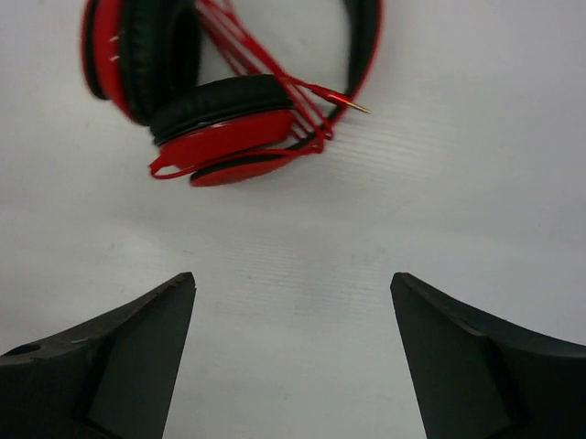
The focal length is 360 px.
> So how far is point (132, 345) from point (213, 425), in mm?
Estimated: 266 mm.
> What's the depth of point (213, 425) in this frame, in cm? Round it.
It's about 31 cm away.
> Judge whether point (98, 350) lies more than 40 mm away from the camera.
yes
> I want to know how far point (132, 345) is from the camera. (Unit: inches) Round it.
4 in.
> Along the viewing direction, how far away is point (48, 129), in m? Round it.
It's 0.27 m away.
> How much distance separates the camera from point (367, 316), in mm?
Roughly 288 mm from the viewpoint.
